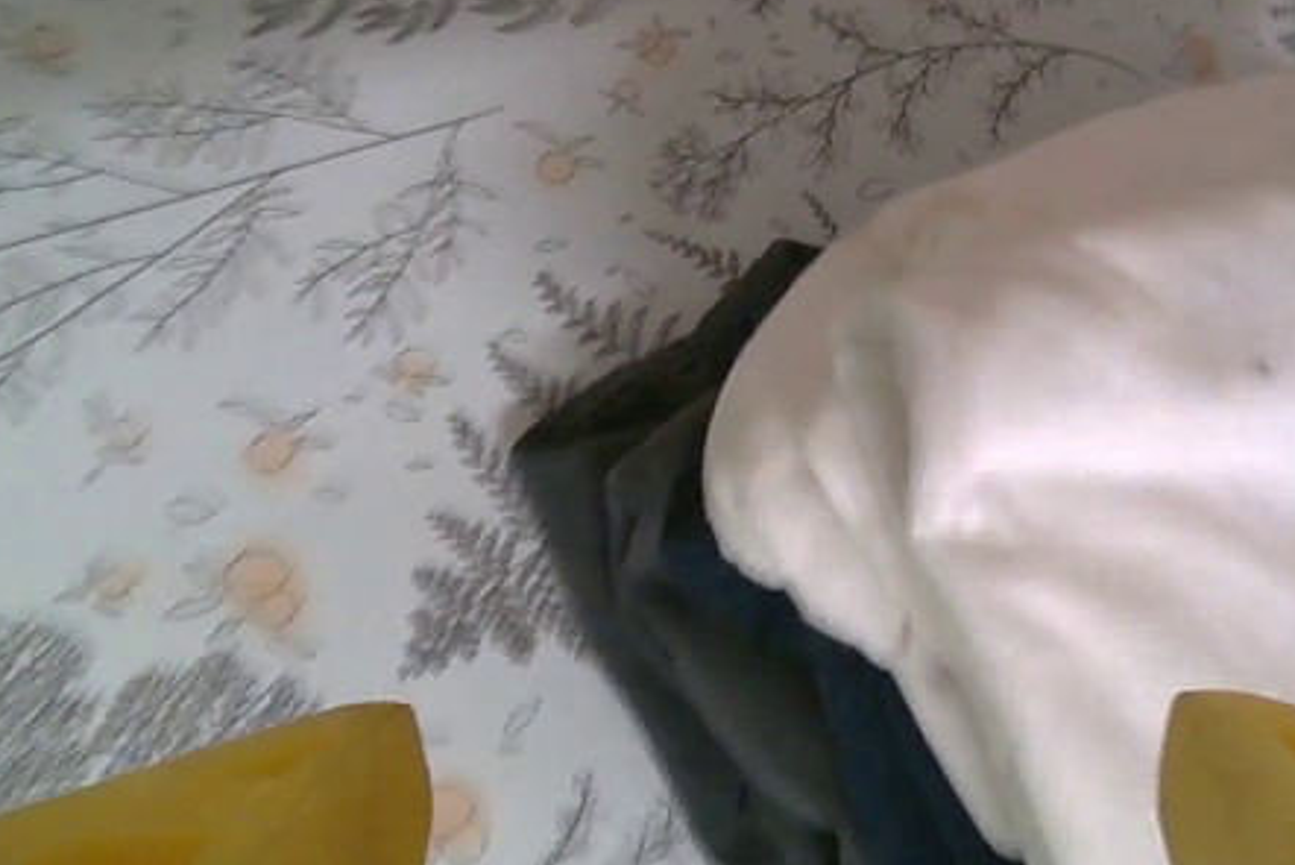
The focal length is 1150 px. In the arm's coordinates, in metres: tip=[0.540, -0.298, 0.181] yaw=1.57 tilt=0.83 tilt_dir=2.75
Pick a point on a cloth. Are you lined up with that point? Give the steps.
Cloth: pixel (1284, 385)
Going straight down, the gripper lands at: (498, 713)
Offset right in the picture ≈ 0.093 m
Offset up in the picture ≈ 0.046 m
Picture right, in the arm's axes = (cos(yaw), sin(yaw)) = (cos(1.57), sin(1.57)) = (0.001, 1.000)
Picture up, in the arm's axes = (-sin(yaw), cos(yaw)) = (-1.000, 0.001)
Move = offset right * picture right + offset up * picture up = 0.093 * (0.001, 1.000) + 0.046 * (-1.000, 0.001) = (-0.046, 0.093) m
Target = tip + move = (0.540, -0.298) + (-0.046, 0.093) = (0.494, -0.205) m
Distance to move = sqrt((-0.046)^2 + 0.093^2) = 0.104 m
Lined up (within 0.02 m)? 0.104 >= 0.02, so no
